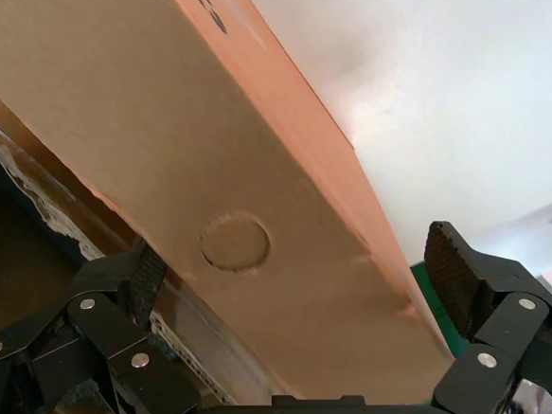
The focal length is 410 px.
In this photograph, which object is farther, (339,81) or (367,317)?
(339,81)

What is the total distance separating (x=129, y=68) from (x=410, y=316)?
10.3 centimetres

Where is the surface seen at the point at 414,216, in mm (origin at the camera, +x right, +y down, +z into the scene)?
(126, 9, 381)

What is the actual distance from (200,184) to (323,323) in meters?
0.06

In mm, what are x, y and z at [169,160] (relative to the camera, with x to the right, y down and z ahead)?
(-27, -12, 104)

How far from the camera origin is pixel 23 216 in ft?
1.41

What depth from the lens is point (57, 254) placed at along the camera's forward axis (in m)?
0.45

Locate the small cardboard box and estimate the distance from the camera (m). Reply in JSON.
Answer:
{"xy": [239, 197], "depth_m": 0.108}

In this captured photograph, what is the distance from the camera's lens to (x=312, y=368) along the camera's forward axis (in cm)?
13.5

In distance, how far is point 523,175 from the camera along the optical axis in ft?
1.20

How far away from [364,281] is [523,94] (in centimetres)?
28.7

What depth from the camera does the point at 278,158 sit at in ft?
0.34

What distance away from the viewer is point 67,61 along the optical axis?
0.09 meters

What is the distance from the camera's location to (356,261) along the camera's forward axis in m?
0.12

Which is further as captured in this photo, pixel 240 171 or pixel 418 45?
pixel 418 45

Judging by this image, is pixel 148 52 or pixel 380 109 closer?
pixel 148 52

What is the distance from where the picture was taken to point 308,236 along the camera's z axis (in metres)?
0.11
